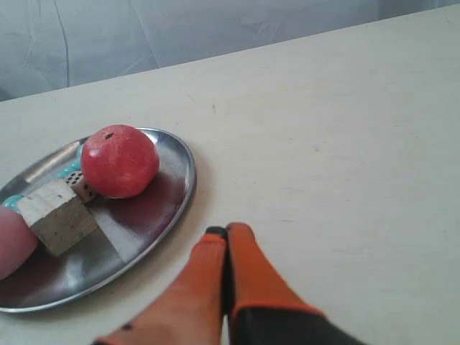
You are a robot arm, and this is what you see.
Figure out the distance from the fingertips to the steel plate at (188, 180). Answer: That's about 0.286 metres.
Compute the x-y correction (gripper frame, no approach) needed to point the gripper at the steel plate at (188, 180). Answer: Shift 0.042 metres to the left and 0.092 metres down.
